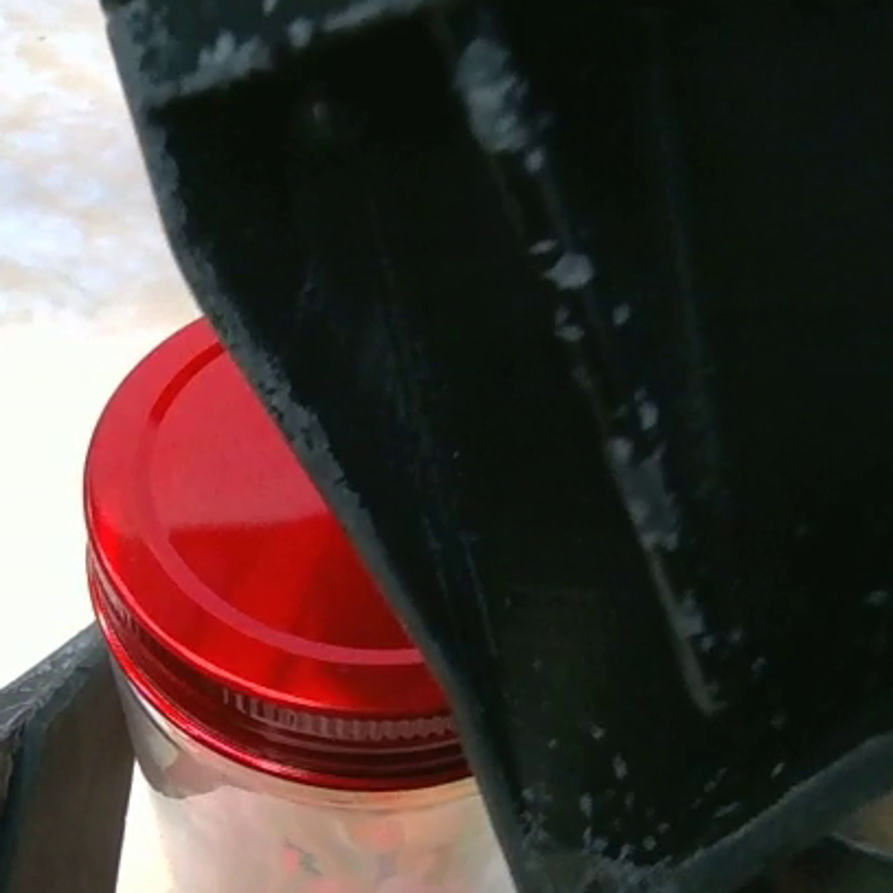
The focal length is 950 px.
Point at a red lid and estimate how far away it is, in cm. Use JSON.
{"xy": [255, 635], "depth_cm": 8.6}
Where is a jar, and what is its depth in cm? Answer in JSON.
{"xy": [321, 815], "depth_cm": 9.9}
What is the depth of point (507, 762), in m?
0.068
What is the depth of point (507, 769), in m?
0.068
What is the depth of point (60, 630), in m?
0.226
